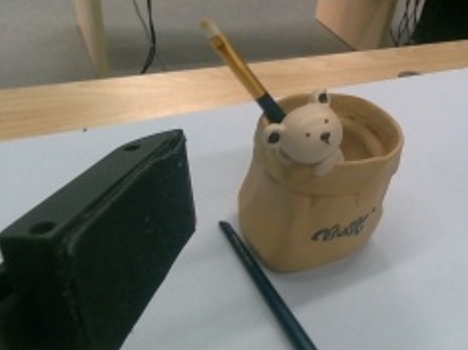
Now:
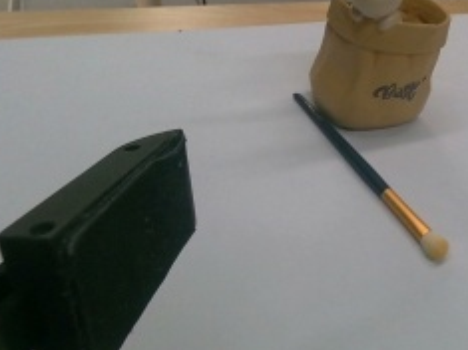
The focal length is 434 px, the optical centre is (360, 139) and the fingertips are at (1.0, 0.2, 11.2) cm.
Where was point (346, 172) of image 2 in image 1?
[279, 346]
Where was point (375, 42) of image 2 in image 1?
[310, 186]
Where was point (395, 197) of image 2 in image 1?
out of view
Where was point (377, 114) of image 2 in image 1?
[317, 255]
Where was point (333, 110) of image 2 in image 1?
[265, 253]
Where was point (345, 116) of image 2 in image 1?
[279, 260]
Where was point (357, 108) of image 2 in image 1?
[293, 252]
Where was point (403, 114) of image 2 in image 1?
[349, 248]
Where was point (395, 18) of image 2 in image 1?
[334, 159]
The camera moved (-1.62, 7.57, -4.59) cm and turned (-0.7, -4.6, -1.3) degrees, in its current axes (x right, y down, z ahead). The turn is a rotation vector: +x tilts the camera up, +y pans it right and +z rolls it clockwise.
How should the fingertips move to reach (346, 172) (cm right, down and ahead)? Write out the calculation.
Same point in image 1: (279, 346)
Lens distortion: small
Without the rotation = (279, 346) rotated by (0.7, 4.6, 1.3) degrees = (310, 336)
Disparity in y = 336 − 172 = 164 px
Pixels from centre = 336 − 139 = 197 px
Depth = (focal length × move down − pixels from centre × move ahead) / disparity = (434 × 7.57 − 197 × (-4.59)) / 164 = (3285.38 − (-904.23)) / 164 = 4189.61 / 164 = 25.5 cm
Right of the camera = (x − centre x) × depth / focal length = (346 − 360) × 25.5 / 434 = -0.8 cm
Down from the camera = (y − centre y) × depth / focal length = (172 − 139) × 25.5 / 434 = 1.9 cm
Offset = (right, down, depth) − fingertips = (-0.8, 1.9, 25.5) − (1.0, 0.2, 11.2) = (-1.8, 1.7, 14.3) cm
If I closed now, would that point be between the fingertips? no
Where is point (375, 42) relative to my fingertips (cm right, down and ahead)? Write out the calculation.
Same point in image 1: (310, 186)
Lens distortion: small
Without the rotation = (310, 186) rotated by (0.7, 4.6, 1.3) degrees = (344, 180)
Disparity in y = 180 − 42 = 138 px
Pixels from centre = 180 − 139 = 41 px
Depth = (focal length × move down − pixels from centre × move ahead) / disparity = (434 × 7.57 − 41 × (-4.59)) / 138 = (3285.38 − (-188.19)) / 138 = 3473.57 / 138 = 25.2 cm
Right of the camera = (x − centre x) × depth / focal length = (375 − 360) × 25.2 / 434 = 0.9 cm
Down from the camera = (y − centre y) × depth / focal length = (42 − 139) × 25.2 / 434 = -5.6 cm
Offset = (right, down, depth) − fingertips = (0.9, -5.6, 25.2) − (1.0, 0.2, 11.2) = (-0.1, -5.8, 14.0) cm
If I closed now, would that point be between the fingertips? no
